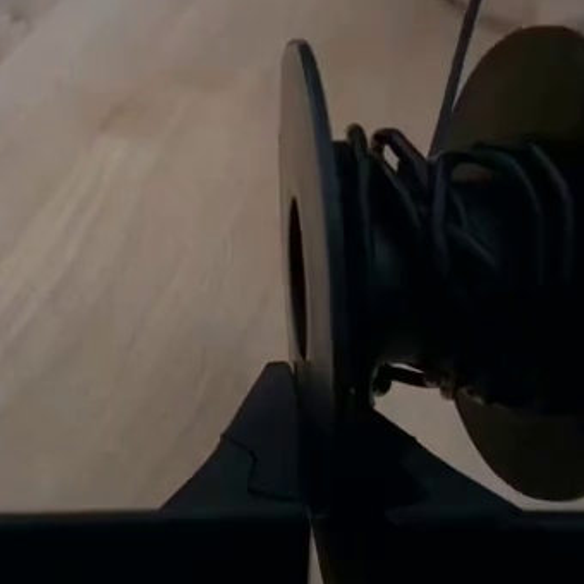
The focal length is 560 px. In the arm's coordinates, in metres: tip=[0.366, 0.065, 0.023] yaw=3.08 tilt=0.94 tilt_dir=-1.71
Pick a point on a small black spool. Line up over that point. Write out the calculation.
Small black spool: at (480, 256)
Going straight down, the gripper lands at: (302, 393)
Offset right in the picture ≈ 0.017 m
Offset up in the picture ≈ 0.001 m
Picture right, in the arm's axes = (cos(yaw), sin(yaw)) = (cos(3.08), sin(3.08)) = (-0.998, 0.062)
Picture up, in the arm's axes = (-sin(yaw), cos(yaw)) = (-0.062, -0.998)
Move = offset right × picture right + offset up × picture up = 0.017 × (-0.998, 0.062) + 0.001 × (-0.062, -0.998) = (-0.017, 0.000) m
Goal = tip + move = (0.366, 0.065) + (-0.017, 0.000) = (0.349, 0.065) m
Distance to move = √((-0.017)² + 0.000²) = 0.017 m
Lined up before the move (within 0.02 m)? 0.017 < 0.02, so yes
